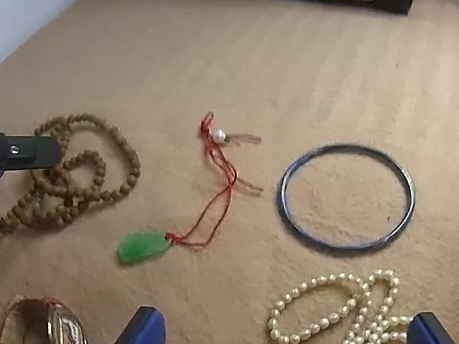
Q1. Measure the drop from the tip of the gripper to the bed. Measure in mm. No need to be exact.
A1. The tips are 35 mm up.

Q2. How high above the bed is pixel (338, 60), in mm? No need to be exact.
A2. It's 0 mm up.

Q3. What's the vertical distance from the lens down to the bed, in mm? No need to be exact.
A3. It's 162 mm up.

